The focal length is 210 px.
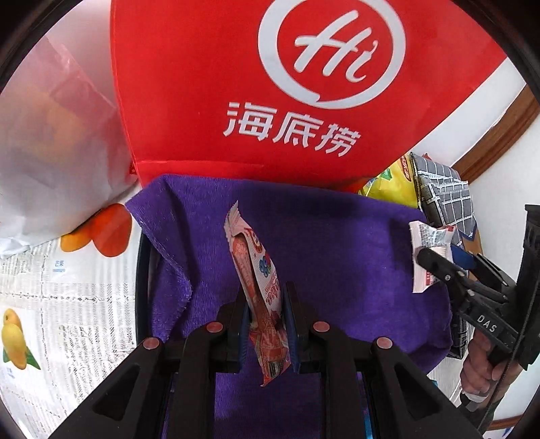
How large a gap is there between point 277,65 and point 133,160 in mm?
116

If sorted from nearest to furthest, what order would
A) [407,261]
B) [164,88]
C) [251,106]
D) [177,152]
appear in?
[164,88]
[251,106]
[177,152]
[407,261]

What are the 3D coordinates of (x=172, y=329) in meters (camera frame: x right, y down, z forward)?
(-0.064, 0.064, 0.121)

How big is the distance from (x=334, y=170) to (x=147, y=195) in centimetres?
14.9

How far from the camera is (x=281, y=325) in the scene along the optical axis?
0.327 feet

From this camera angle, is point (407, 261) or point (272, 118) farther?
point (407, 261)

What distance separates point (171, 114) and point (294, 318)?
0.12 m

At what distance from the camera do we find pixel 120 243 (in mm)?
143

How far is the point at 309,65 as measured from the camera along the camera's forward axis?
7.9 centimetres

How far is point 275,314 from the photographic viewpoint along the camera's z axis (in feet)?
0.33

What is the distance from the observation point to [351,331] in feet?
0.55

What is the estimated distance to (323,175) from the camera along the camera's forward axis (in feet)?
0.56

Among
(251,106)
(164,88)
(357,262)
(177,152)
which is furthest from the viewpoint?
(357,262)

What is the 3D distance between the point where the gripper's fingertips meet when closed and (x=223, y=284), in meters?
0.04

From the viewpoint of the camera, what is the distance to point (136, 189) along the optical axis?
166 millimetres

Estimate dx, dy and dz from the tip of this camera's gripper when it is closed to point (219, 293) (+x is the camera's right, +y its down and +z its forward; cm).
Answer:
(-3.5, 1.0, 2.0)

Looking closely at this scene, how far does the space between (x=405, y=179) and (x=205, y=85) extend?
284 millimetres

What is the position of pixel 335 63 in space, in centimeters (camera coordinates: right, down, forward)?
(3.6, -9.0, 7.7)

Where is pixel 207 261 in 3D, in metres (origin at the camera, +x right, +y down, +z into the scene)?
(-0.046, 0.021, 0.156)

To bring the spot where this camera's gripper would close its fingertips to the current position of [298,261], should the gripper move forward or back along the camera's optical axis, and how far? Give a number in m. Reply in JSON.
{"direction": "forward", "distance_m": 0.051}

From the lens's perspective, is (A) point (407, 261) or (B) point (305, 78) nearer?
(B) point (305, 78)

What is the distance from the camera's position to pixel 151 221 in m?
0.12

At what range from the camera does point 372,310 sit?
18.4 cm

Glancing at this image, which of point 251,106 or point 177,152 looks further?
point 177,152

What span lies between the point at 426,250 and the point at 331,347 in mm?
145

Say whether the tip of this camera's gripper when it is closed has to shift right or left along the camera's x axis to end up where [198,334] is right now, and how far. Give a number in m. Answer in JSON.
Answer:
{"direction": "left", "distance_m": 0.025}
